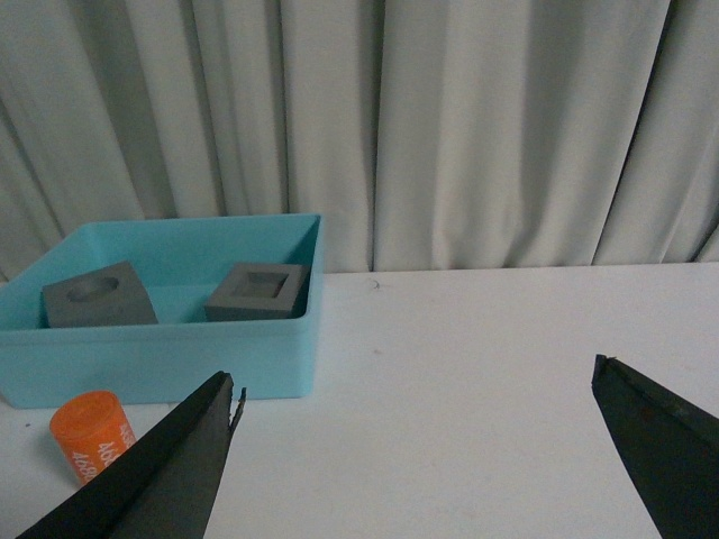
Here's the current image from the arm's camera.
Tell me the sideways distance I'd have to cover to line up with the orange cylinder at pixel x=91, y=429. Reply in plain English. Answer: The off-center distance of the orange cylinder at pixel x=91, y=429 from the gripper centerline is 8.0 in left.
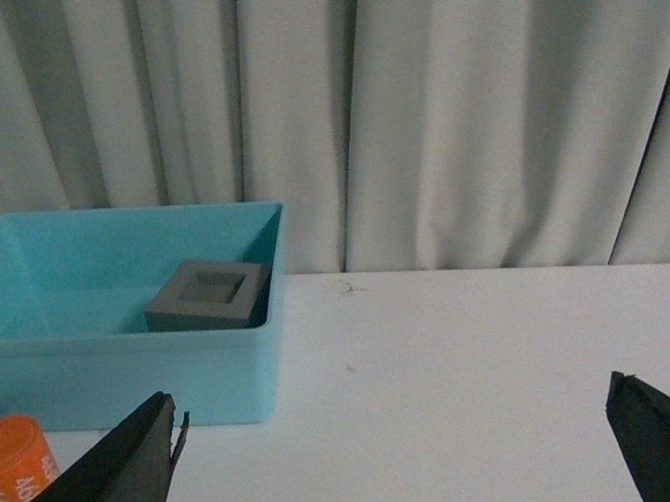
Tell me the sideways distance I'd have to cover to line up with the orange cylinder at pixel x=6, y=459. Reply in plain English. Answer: The off-center distance of the orange cylinder at pixel x=6, y=459 from the gripper centerline is 8.0 in left.
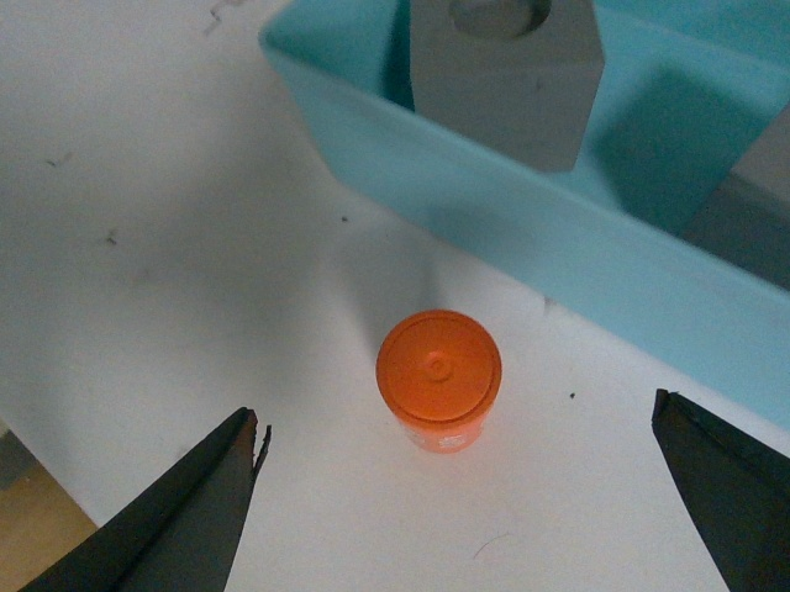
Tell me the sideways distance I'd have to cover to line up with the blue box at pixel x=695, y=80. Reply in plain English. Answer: The off-center distance of the blue box at pixel x=695, y=80 from the gripper centerline is 7.3 in right.
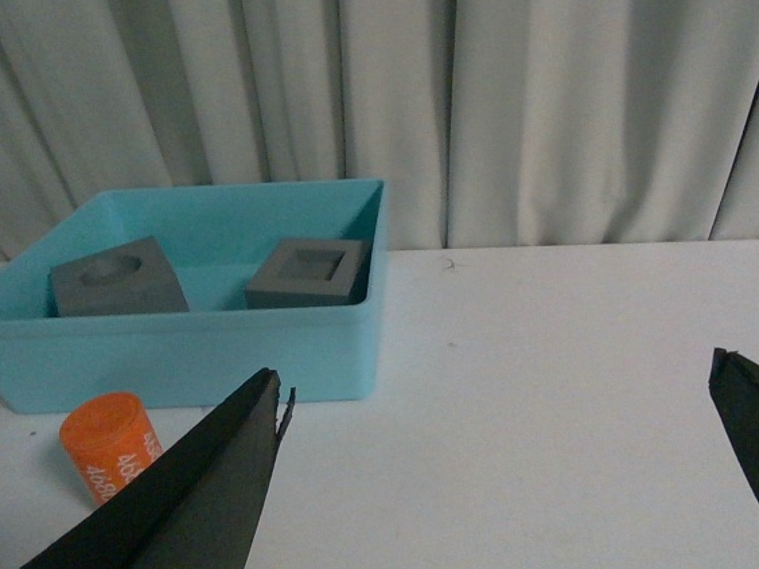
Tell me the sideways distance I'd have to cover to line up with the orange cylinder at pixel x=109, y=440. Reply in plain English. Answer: The off-center distance of the orange cylinder at pixel x=109, y=440 from the gripper centerline is 7.9 in left.
